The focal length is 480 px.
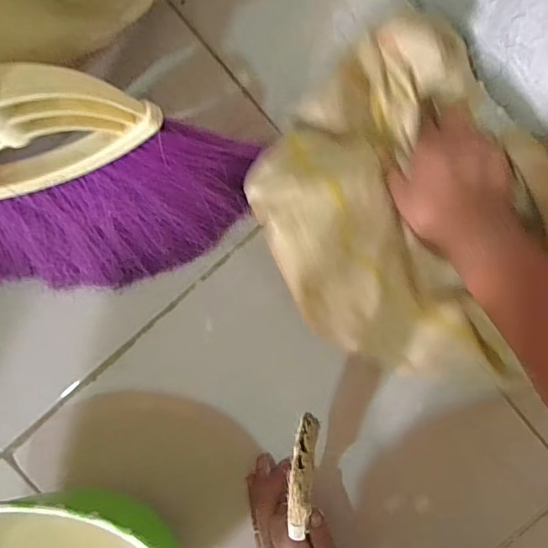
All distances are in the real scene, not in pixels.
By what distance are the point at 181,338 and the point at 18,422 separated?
0.180 meters

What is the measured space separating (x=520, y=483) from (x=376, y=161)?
1.133ft

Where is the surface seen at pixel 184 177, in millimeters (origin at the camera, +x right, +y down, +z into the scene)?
(-68, -74, 409)

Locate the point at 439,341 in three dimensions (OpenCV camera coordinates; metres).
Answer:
(0.145, 0.060, 0.398)

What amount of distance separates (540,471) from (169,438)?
376mm

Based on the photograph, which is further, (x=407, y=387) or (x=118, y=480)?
(x=118, y=480)

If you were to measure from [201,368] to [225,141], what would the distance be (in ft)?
0.705

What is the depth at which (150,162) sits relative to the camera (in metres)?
0.382

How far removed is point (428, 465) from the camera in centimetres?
45.4

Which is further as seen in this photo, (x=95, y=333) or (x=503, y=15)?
(x=95, y=333)

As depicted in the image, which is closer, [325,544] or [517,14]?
[517,14]

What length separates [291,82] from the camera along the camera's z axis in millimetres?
475

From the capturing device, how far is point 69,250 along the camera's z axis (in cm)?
43.5

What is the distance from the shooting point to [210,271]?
1.546 feet

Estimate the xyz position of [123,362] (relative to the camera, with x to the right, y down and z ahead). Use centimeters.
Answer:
(-14.3, 9.0, 48.6)

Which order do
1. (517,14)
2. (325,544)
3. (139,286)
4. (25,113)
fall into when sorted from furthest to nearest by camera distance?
(139,286), (325,544), (517,14), (25,113)

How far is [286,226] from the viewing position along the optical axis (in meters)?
0.403

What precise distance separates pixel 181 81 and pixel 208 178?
11.3 cm

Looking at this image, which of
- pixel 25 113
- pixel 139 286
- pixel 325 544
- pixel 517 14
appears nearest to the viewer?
pixel 25 113

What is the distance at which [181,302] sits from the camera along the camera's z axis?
1.561ft

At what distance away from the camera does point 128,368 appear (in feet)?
1.597

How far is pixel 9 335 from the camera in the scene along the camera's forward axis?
0.492m

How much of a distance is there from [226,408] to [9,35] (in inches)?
12.99
